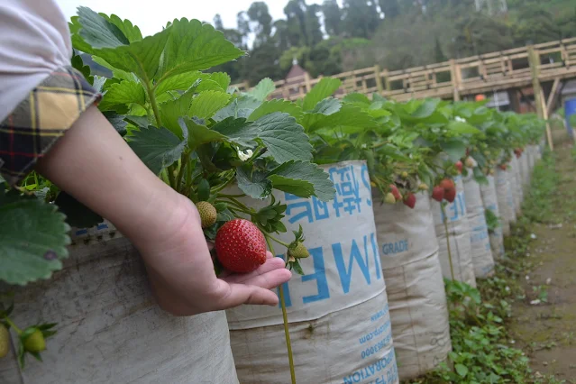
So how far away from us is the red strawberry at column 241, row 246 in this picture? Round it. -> 74 cm
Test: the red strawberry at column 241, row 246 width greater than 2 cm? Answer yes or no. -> yes
